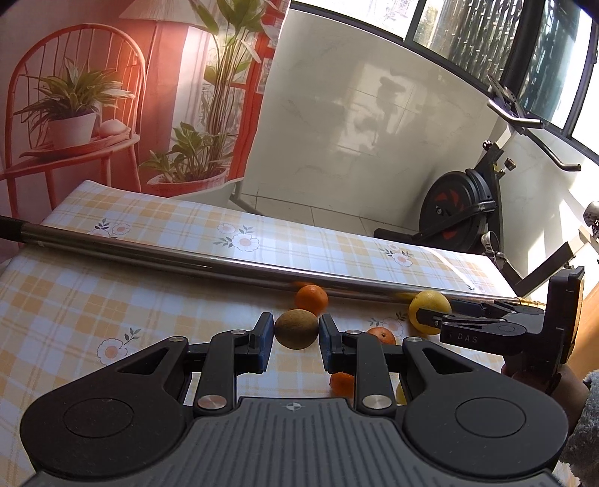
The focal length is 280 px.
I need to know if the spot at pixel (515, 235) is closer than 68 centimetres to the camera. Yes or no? no
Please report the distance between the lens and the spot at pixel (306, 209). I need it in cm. 151.1 centimetres
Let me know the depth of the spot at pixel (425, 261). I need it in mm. 486 millimetres
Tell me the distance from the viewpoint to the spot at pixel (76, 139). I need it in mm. 529 millimetres
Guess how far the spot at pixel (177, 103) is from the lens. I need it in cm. 72.5 centimetres
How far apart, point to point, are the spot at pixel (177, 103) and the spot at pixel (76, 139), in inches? 13.1 inches
